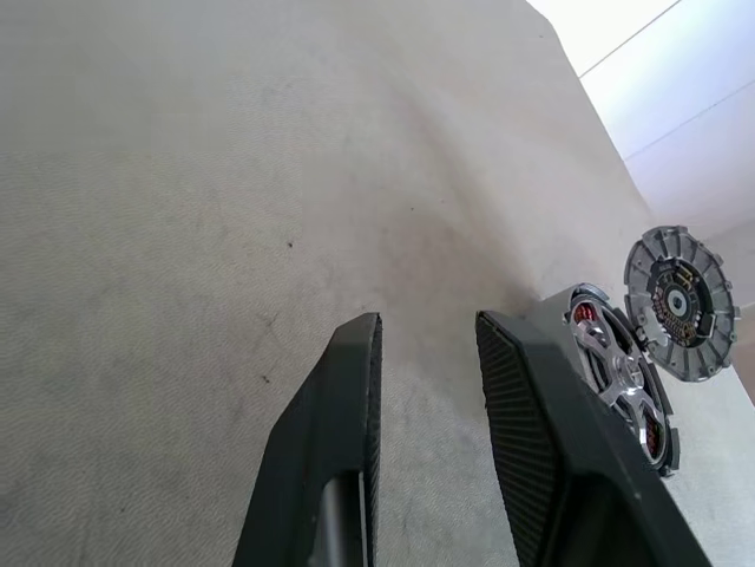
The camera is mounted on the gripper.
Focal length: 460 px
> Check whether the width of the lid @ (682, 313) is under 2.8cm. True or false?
false
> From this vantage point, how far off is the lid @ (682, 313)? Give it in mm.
232mm
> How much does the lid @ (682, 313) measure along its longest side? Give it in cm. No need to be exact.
8cm
